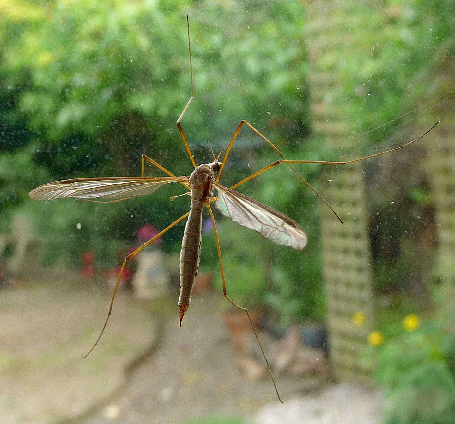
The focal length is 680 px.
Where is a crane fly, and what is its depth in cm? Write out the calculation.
Location: (200, 200)
Edge pixels: (32, 196), (436, 123)
Size in the image = √((436 - 32)² + (196 - 123)²) = 411 px
Actual size ≈ 5.8 cm
Depth = focal length · actual size / size in the image = 680 · 5.8 / 411 = 9.6 cm
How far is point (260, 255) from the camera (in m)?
0.120
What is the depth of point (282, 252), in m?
0.117
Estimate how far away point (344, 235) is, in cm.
11.4
